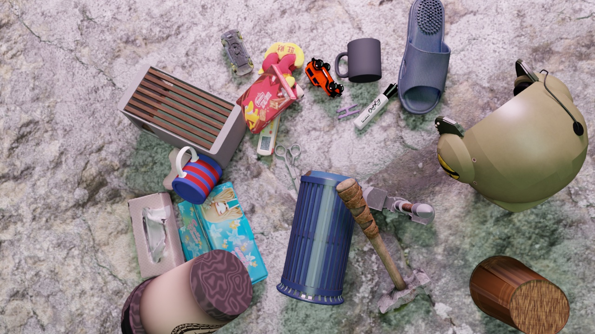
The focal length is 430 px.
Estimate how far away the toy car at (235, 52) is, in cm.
96.3
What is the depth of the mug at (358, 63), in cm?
92.5
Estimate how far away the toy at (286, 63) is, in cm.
93.9
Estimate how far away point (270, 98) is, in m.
0.910
